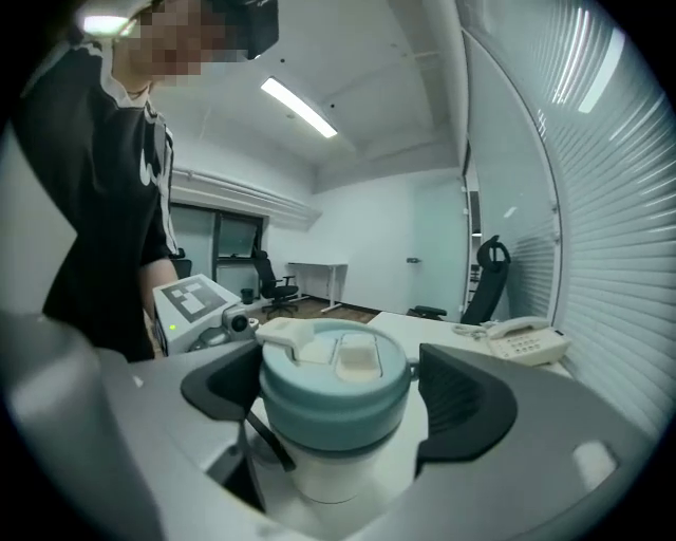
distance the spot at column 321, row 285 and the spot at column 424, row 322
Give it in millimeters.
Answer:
Straight line: 2881 mm.
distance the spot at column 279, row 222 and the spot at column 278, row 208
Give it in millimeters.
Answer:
Straight line: 285 mm.
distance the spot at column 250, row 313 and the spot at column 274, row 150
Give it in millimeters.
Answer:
Straight line: 3134 mm.
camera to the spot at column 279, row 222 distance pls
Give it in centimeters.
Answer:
It's about 304.7 cm away.
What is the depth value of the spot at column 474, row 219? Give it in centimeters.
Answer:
About 184.8 cm.
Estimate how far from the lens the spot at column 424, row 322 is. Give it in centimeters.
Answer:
It's roughly 55.1 cm from the lens.
